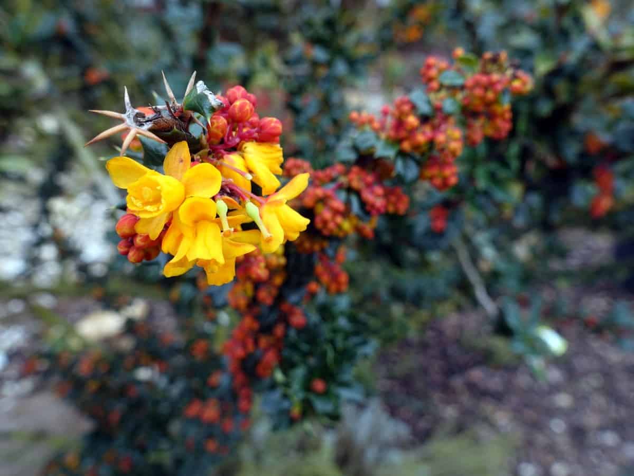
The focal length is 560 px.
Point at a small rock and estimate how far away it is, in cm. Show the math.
Position in the image: (100, 325)
Opposite edges: (76, 330), (124, 320)
Size in pixels = √((124 − 76)² + (330 − 320)²) = 49 px
Actual size ≈ 5.9 cm
Distance from the camera = focal length × actual size ÷ size in pixels = 560 × 5.9 ÷ 49 = 67.4 cm
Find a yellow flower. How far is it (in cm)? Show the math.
Position in the image: (161, 186)
Opposite edges: (127, 194), (220, 174)
Size in pixels = √((220 − 127)² + (194 − 174)²) = 95 px
Actual size ≈ 2.0 cm
Distance from the camera = focal length × actual size ÷ size in pixels = 560 × 2.0 ÷ 95 = 11.8 cm
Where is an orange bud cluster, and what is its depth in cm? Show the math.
Position in the image: (443, 119)
Opposite edges: (378, 199), (523, 71)
Size in pixels = √((523 − 378)² + (199 − 71)²) = 193 px
Actual size ≈ 6.0 cm
Distance from the camera = focal length × actual size ÷ size in pixels = 560 × 6.0 ÷ 193 = 17.4 cm
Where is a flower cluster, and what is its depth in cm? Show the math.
Position in the image: (210, 194)
Opposite edges: (121, 253), (281, 148)
Size in pixels = √((281 − 121)² + (253 − 148)²) = 191 px
Actual size ≈ 4.1 cm
Distance from the camera = focal length × actual size ÷ size in pixels = 560 × 4.1 ÷ 191 = 12.0 cm
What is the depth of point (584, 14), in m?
0.268
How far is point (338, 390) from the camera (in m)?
0.195
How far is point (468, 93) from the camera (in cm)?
17.5
